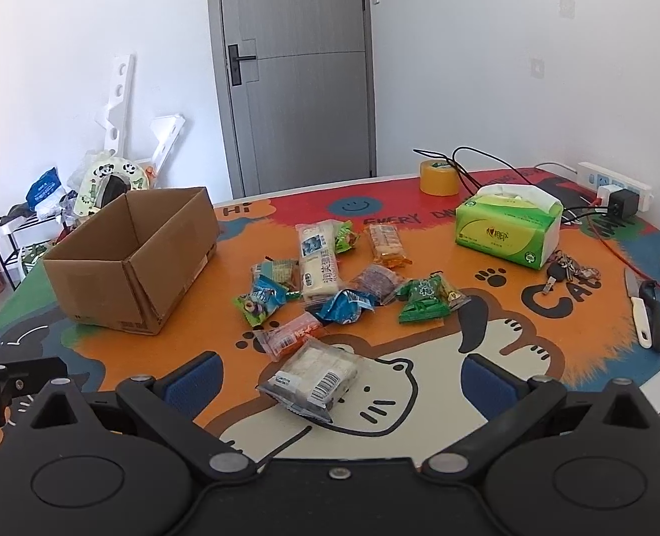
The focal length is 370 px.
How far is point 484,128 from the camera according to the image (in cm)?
109.1

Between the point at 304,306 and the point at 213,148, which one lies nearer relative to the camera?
the point at 304,306

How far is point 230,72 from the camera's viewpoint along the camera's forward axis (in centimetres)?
178.3

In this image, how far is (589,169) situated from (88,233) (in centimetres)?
92.7

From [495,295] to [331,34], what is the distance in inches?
76.07

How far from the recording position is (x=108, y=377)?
13.24 inches

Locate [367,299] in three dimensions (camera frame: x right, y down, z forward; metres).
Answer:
(0.038, 0.033, 0.387)

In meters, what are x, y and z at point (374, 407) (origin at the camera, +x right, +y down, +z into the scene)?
(0.037, 0.116, 0.297)

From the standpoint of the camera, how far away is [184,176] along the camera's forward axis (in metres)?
2.01

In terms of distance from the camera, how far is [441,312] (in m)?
0.37

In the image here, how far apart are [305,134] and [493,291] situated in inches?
73.49

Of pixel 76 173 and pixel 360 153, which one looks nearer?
pixel 76 173

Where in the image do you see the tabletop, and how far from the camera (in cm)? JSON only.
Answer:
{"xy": [594, 336], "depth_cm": 33.0}

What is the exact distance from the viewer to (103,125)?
1.65 metres

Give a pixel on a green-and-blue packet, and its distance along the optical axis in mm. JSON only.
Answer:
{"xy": [261, 303], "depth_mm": 394}

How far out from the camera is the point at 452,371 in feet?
1.06

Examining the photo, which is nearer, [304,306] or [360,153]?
[304,306]

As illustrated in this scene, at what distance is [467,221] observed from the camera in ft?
1.58

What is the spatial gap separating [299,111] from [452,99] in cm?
101.7
